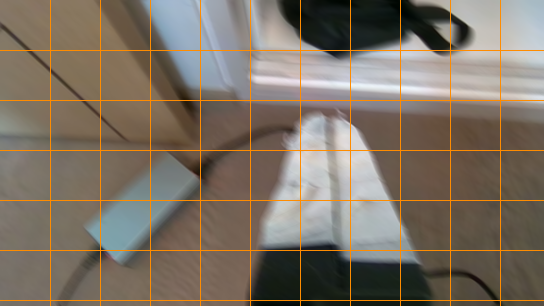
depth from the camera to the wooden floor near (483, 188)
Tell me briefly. Depth: 716 millimeters.
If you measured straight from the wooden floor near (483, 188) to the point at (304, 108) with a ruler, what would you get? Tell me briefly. It comes to 431 millimeters.
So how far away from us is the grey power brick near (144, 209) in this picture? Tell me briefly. 704 millimeters.
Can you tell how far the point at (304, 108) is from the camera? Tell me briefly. It's about 828 millimeters away.
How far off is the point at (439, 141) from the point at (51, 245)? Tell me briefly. That's roughly 873 millimeters.
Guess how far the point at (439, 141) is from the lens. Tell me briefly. I'd estimate 767 millimeters.
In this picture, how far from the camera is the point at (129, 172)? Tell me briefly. Roughly 804 millimeters from the viewpoint.
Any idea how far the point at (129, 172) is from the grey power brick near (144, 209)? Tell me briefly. roughly 140 millimeters
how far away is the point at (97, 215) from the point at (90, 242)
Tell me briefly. About 58 millimeters, straight-line.
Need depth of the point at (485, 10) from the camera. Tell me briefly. 806 millimeters.
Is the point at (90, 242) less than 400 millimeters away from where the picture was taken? No
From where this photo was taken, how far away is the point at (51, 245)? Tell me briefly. 754 millimeters from the camera.
